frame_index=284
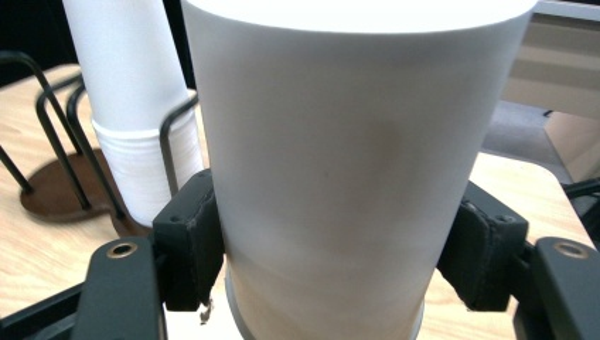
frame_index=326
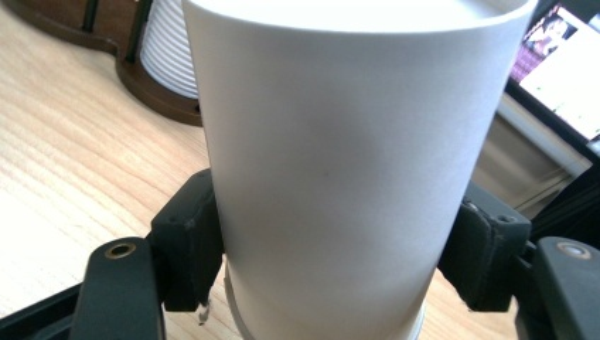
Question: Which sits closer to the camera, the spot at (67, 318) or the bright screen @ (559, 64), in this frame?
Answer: the spot at (67, 318)

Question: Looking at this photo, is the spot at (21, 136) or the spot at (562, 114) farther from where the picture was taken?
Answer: the spot at (562, 114)

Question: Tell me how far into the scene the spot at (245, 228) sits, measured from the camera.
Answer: 64 millimetres

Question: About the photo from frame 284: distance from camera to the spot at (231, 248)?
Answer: 77 millimetres

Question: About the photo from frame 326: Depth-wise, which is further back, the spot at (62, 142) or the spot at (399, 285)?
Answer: the spot at (62, 142)

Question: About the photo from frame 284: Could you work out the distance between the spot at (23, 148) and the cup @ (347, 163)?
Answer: 468 millimetres

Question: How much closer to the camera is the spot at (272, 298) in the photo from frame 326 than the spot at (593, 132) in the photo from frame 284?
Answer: 1355 millimetres

